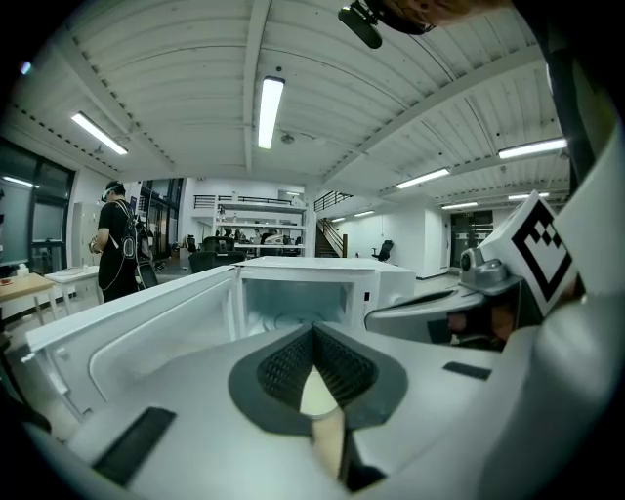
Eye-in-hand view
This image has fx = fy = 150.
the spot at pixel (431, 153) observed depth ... 2.14 meters
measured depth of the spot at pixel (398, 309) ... 0.12 meters
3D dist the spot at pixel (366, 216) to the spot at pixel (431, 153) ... 3.24 meters
